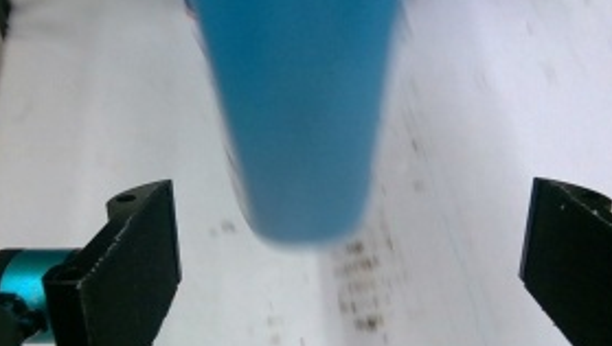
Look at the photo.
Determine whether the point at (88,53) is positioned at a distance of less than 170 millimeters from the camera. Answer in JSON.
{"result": false}
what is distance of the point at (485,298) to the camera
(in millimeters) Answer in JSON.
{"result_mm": 279}
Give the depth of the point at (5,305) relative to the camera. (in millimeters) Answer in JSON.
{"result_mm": 71}
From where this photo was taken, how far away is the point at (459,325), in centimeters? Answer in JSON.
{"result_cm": 27.2}
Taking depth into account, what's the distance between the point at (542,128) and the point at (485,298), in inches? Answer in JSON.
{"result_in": 5.3}
